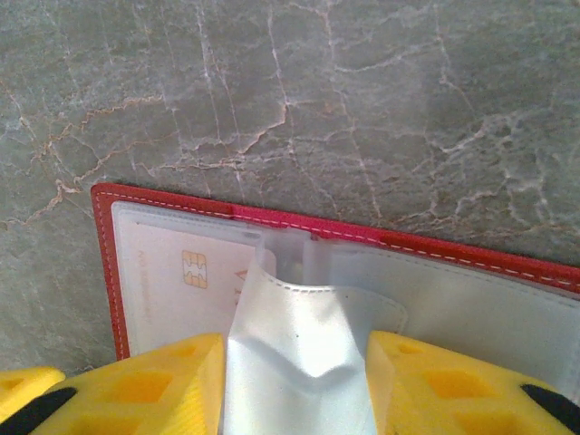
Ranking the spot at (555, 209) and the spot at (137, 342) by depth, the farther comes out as the spot at (137, 342).
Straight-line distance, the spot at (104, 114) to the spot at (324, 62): 8 cm.
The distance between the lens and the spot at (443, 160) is 8 cm.
